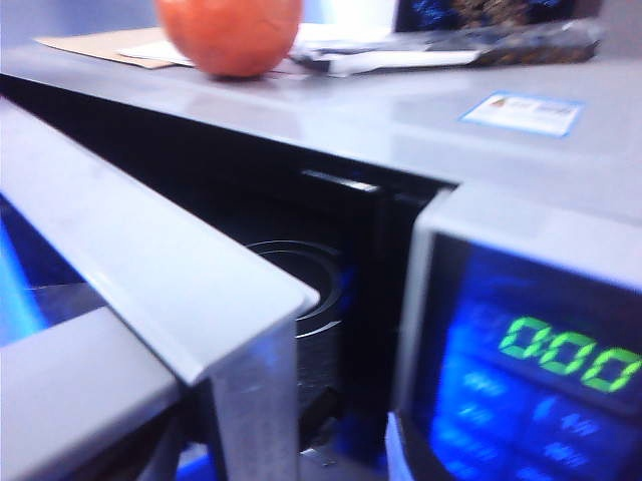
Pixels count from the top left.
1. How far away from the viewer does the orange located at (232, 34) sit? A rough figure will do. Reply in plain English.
Approximately 9 inches.
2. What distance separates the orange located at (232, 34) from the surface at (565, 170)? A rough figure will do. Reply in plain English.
6 inches or so.
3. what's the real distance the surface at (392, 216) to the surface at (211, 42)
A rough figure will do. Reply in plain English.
Roughly 5 inches.
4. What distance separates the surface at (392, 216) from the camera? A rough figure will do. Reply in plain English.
7 inches or so.
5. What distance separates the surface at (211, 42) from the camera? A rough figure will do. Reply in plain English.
9 inches or so.
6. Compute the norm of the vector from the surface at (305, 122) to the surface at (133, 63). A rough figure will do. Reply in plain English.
approx 6 inches
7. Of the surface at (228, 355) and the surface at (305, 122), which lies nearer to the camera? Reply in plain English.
I'd say the surface at (228, 355).
